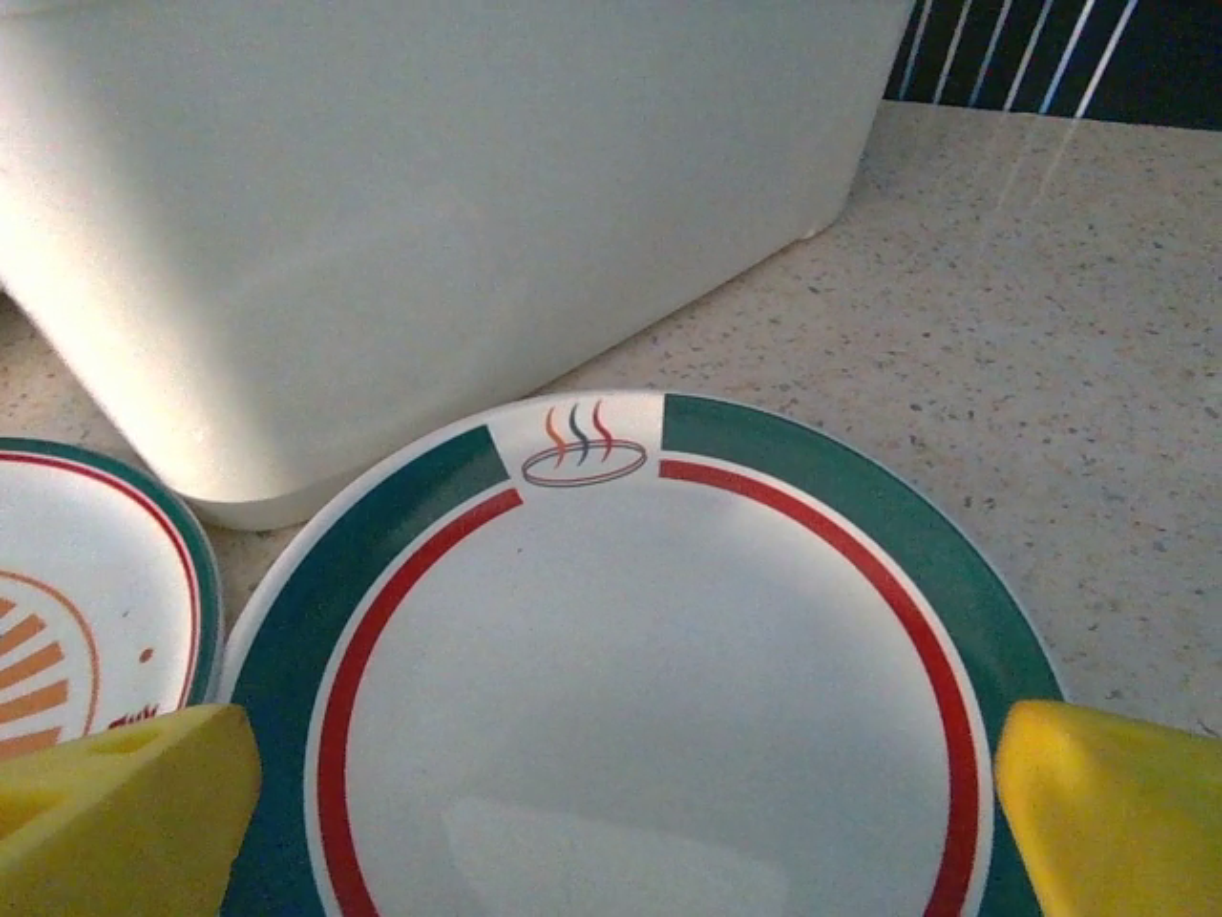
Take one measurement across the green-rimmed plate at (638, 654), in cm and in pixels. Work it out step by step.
Real size ~ 17.7 cm
Edge pixels: (228, 655), (1043, 655)
Size in pixels = 1043 - 228 = 815 px
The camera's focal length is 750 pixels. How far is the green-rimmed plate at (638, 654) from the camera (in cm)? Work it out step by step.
Depth = focal length * real size / size in pixels = 750 * 17.7 / 815 = 16.3 cm
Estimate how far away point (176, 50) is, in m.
0.113
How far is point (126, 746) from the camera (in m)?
0.080
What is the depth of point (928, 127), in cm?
37.6
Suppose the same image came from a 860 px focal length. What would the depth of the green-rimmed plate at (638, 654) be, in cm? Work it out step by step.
Depth = focal length * real size / size in pixels = 860 * 17.7 / 815 = 18.7 cm
